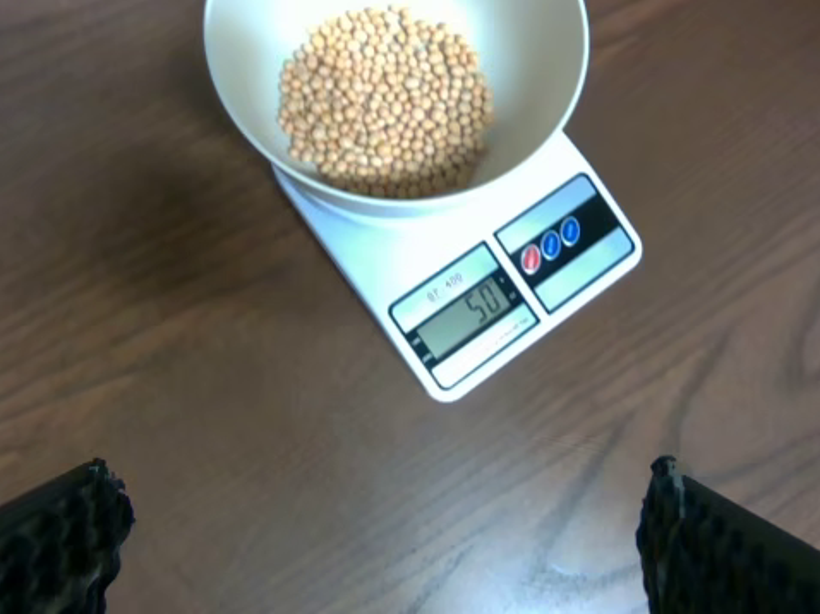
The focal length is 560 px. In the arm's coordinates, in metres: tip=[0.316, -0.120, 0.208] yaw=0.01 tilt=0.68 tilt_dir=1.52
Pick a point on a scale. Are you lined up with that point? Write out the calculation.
Scale: pixel (474, 309)
Where the gripper would land if lowered vertically: (366, 455)
Gap right in the picture ≈ 0.058 m
Gap up in the picture ≈ 0.077 m
Picture right, in the arm's axes = (cos(yaw), sin(yaw)) = (cos(0.01), sin(0.01)) = (1.000, 0.010)
Picture up, in the arm's axes = (-sin(yaw), cos(yaw)) = (-0.010, 1.000)
Move = gap right × picture right + gap up × picture up = 0.058 × (1.000, 0.010) + 0.077 × (-0.010, 1.000) = (0.057, 0.078) m
New position = tip + move = (0.316, -0.120) + (0.057, 0.078) = (0.373, -0.042) m
Distance to move = √(0.057² + 0.078²) = 0.097 m
Lined up (within 0.02 m)? 0.097 ≥ 0.02, so no
